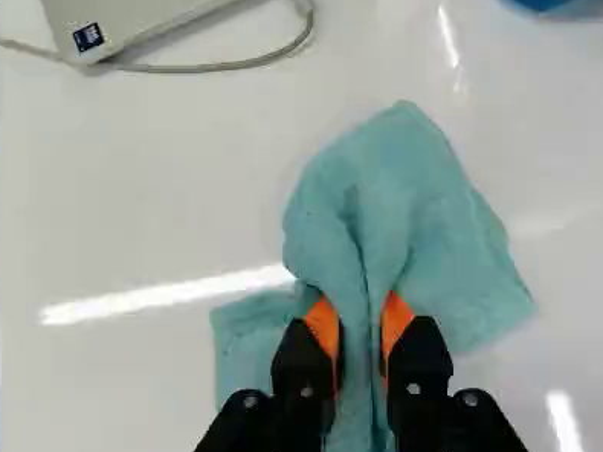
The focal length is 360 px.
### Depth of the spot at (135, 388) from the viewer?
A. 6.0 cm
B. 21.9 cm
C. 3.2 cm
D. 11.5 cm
B. 21.9 cm

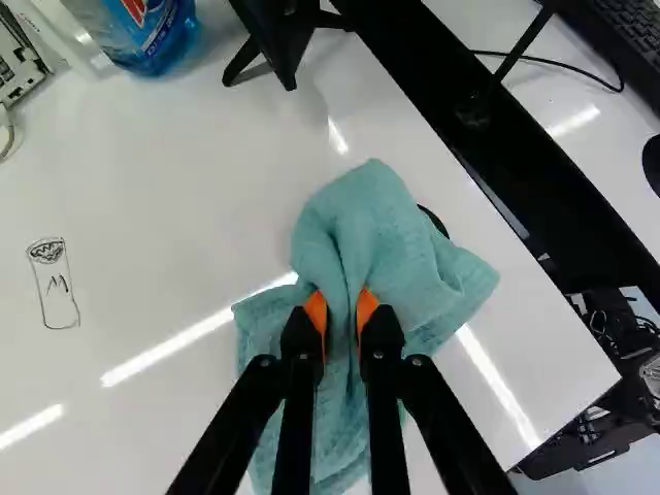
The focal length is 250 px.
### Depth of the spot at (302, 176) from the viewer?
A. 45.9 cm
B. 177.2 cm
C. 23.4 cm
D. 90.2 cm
C. 23.4 cm

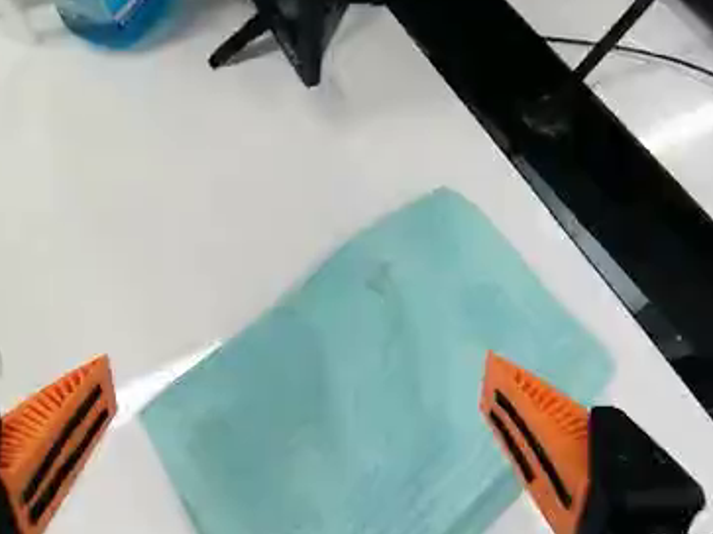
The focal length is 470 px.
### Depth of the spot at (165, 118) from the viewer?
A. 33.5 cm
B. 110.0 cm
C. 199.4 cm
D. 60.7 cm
A. 33.5 cm

